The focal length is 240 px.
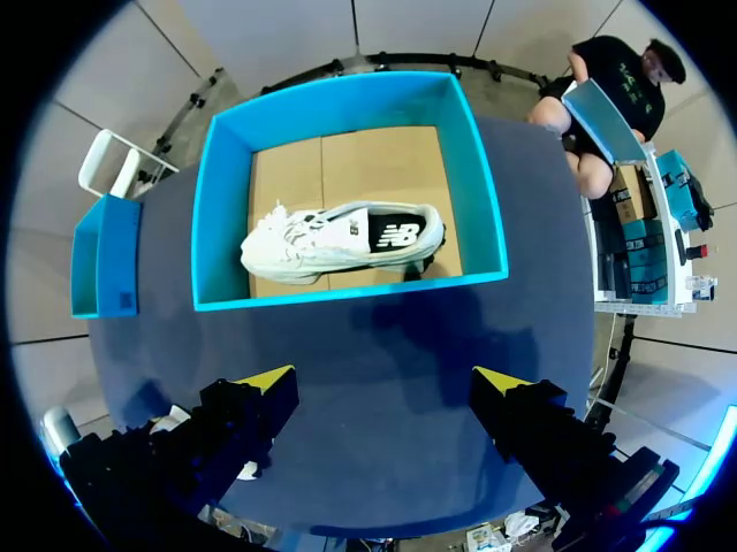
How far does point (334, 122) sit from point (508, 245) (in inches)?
14.41

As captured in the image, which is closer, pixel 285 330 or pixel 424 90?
pixel 424 90

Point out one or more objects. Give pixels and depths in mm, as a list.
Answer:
- boxed shoe [347,242]: 268 mm

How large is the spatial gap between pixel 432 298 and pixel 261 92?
70.48 inches

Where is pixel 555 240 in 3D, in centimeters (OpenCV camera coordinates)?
(32.9, -8.1, 37.7)

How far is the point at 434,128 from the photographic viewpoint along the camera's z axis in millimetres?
376

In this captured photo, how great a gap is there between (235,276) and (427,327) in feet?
1.038

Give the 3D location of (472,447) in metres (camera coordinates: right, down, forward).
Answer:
(0.170, 0.318, 0.365)

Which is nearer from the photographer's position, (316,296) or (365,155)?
(316,296)

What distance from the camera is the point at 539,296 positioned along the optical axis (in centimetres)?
37.4

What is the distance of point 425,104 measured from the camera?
31.2cm

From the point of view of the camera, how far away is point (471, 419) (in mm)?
368

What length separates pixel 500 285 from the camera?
37.4 cm

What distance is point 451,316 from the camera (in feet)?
1.225

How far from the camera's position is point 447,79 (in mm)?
250

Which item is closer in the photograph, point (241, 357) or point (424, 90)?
point (424, 90)

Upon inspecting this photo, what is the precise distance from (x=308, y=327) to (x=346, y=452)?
249 millimetres

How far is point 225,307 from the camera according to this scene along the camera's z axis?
0.236m
